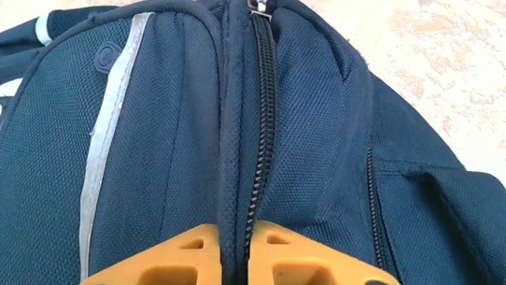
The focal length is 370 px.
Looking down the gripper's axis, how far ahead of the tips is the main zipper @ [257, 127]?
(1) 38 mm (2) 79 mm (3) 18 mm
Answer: (3) 18 mm
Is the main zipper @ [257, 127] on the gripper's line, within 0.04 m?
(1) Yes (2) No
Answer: (1) Yes
